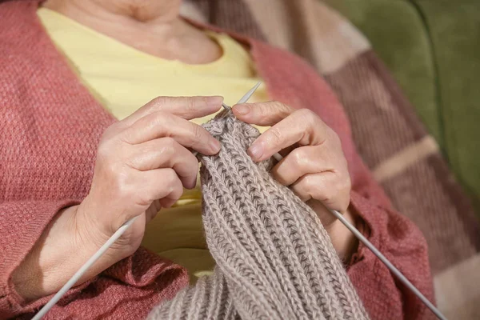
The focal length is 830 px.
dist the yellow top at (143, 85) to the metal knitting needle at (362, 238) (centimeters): 26.2
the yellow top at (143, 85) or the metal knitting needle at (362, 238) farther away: yellow top
